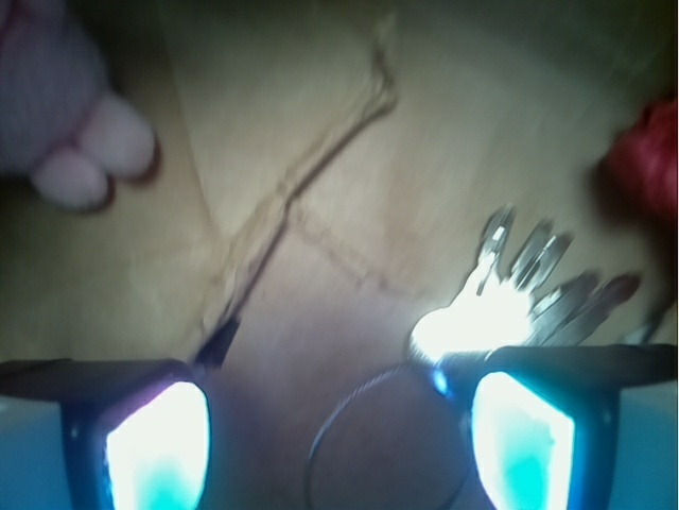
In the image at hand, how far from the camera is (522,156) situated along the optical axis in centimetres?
9.0

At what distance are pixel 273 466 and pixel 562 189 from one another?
0.106 metres

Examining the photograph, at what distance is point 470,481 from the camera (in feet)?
0.294

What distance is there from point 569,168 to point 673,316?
0.169ft

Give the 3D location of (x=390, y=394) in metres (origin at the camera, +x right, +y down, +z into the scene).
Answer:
(0.018, 0.035, 0.090)

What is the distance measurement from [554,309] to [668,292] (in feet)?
0.116

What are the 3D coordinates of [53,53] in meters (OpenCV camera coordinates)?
(-0.058, -0.045, 0.069)

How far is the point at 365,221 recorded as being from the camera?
0.299 ft

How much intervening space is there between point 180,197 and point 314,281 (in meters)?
0.041

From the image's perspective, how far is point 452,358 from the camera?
0.090m

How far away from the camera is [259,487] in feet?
0.293

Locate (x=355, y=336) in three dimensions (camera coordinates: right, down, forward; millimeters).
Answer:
(9, 20, 91)

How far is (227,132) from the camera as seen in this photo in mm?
91

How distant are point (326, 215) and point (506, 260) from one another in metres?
0.049

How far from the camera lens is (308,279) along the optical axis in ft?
0.298

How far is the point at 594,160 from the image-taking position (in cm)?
8.9

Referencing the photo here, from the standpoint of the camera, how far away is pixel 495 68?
0.090 metres

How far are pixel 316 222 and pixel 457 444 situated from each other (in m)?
0.069
